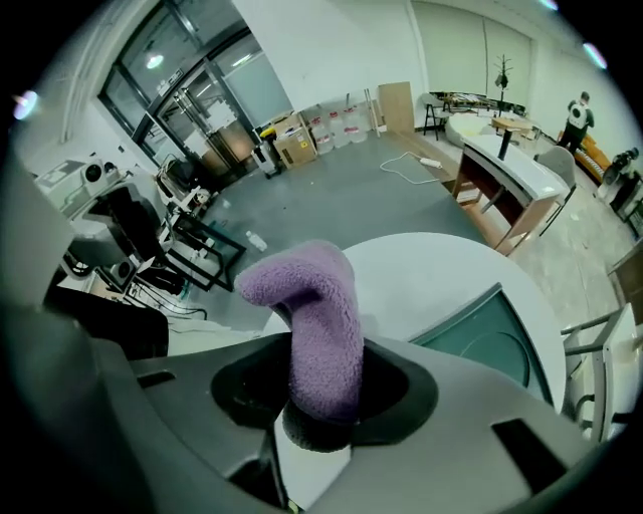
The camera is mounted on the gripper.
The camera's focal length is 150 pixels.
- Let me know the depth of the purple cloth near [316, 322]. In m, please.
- I'd estimate 0.08 metres.
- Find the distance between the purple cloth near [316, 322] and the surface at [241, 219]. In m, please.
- Straight line: 2.28 metres.
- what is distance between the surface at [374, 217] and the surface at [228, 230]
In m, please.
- Just about 1.93 metres.
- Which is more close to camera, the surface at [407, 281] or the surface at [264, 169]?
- Pretty sure it's the surface at [407, 281].
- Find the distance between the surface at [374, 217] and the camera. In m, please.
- Around 1.14 metres.
